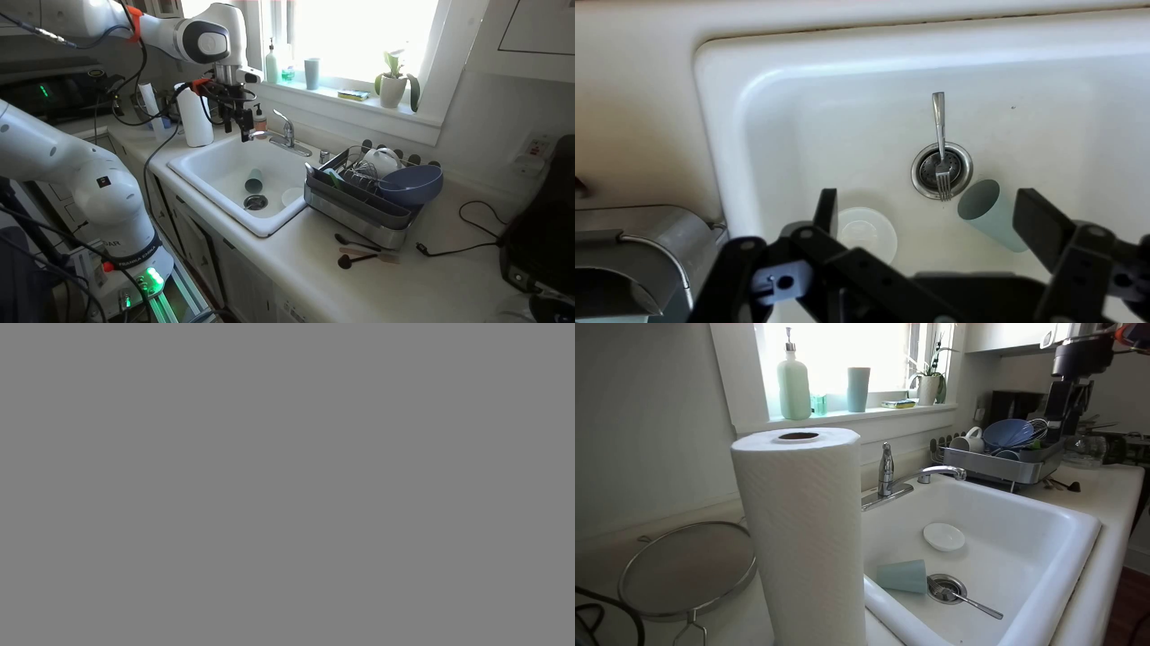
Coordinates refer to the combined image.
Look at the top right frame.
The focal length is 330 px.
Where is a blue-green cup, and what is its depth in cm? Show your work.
Position in the image: (997, 228)
Endpoints: (986, 235), (1010, 199)
Size in the image = √((1010 − 986)² + (235 − 199)²) = 43 px
Physical size ≈ 7.4 cm
Distance from the camera = focal length × physical size / size in the image = 330 × 7.4 / 43 = 56.8 cm
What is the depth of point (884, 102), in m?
0.546
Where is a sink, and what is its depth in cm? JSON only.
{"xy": [889, 48], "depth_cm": 35.0}
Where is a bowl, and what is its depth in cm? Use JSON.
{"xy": [869, 236], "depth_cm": 61.0}
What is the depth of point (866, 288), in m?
0.083
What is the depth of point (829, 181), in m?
0.591
